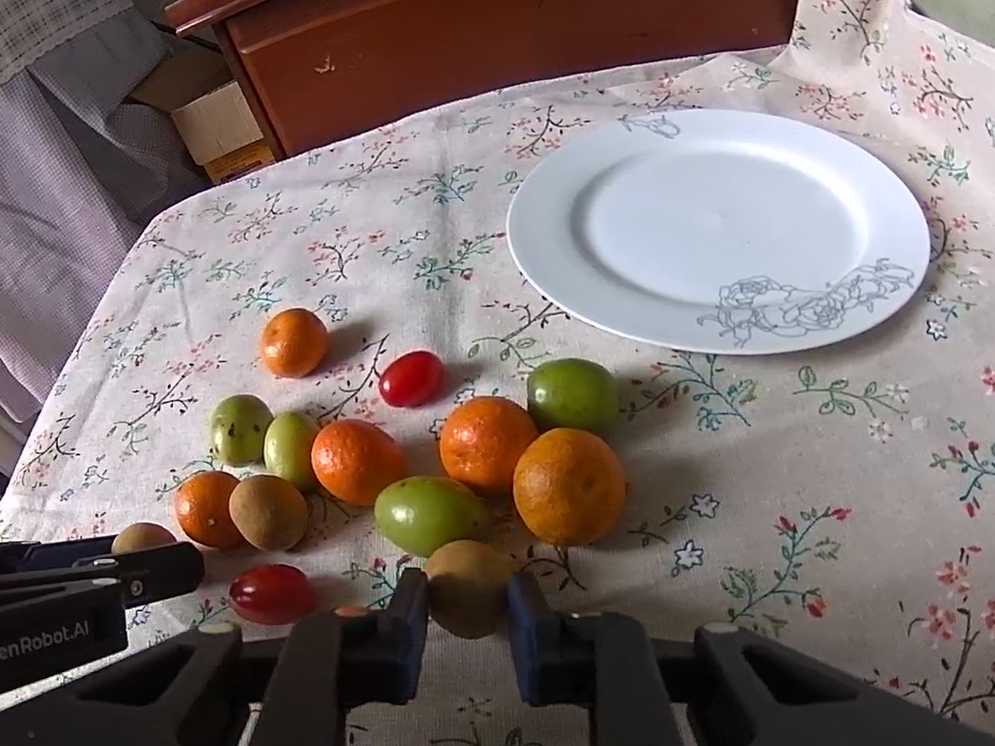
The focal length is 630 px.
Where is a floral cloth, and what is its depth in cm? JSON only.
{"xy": [917, 500], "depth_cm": 16.2}
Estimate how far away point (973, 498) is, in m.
0.15
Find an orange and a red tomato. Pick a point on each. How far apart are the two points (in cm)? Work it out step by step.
Orange: pixel (567, 476), depth ≈ 17.5 cm
Red tomato: pixel (413, 378), depth ≈ 24.6 cm
Offset in the image plane ≈ 6.0 cm
Depth offset = 24.6 - 17.5 = 7.1 cm
Distance = sqrt(offset in the image plane^2 + depth offset^2) = sqrt(6.0^2 + 7.1^2) = 9.3 cm
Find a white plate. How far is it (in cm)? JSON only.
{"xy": [683, 230], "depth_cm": 27.2}
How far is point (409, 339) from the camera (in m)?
0.28
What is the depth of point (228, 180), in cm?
61.6
